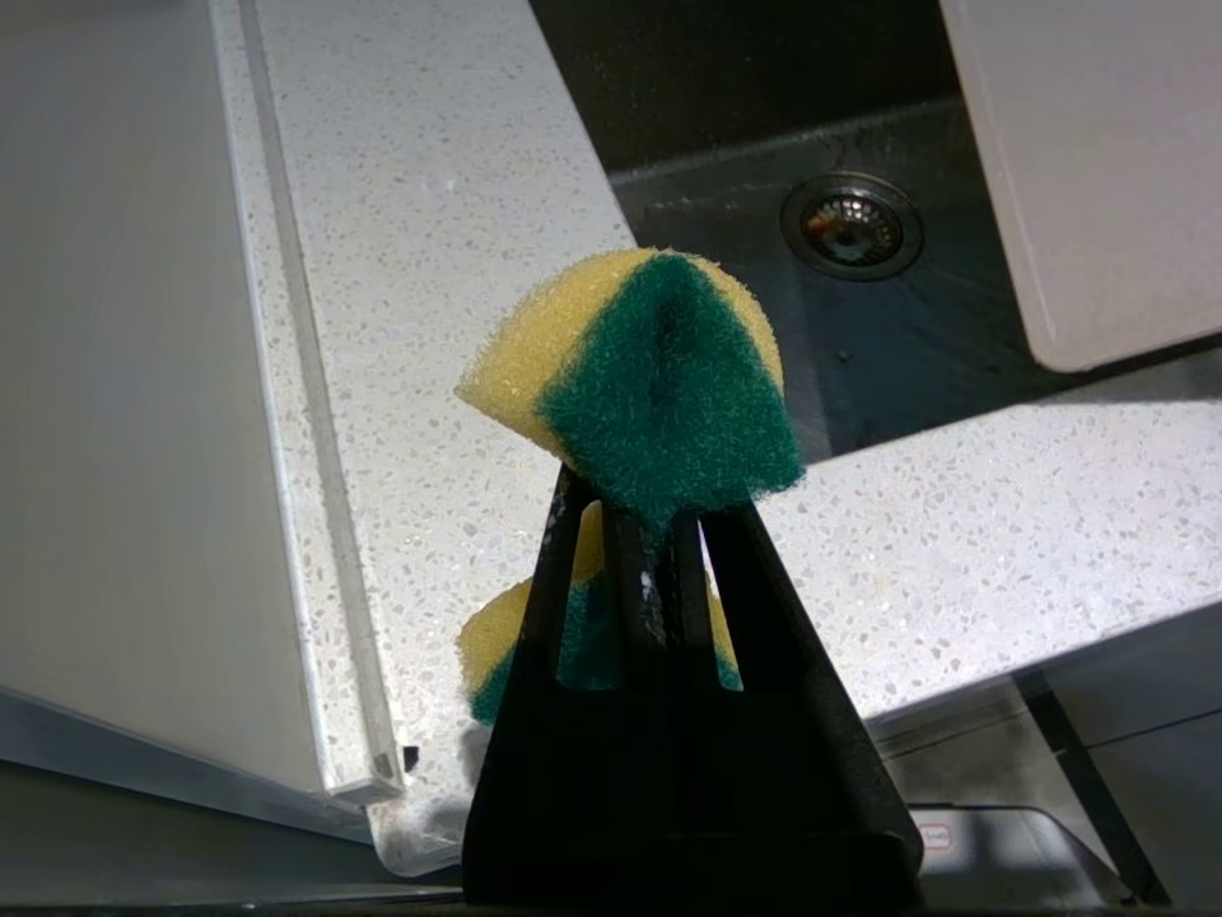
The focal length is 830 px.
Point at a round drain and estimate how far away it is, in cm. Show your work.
Pixel: (853, 233)
Edges: (782, 226), (920, 226)
Size in the image = 920 − 782 = 138 px
Physical size ≈ 11.8 cm
Depth = focal length × physical size ÷ size in the image = 830 × 11.8 ÷ 138 = 71.0 cm
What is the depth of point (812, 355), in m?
0.634
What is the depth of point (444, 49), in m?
0.476
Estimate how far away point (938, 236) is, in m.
0.690
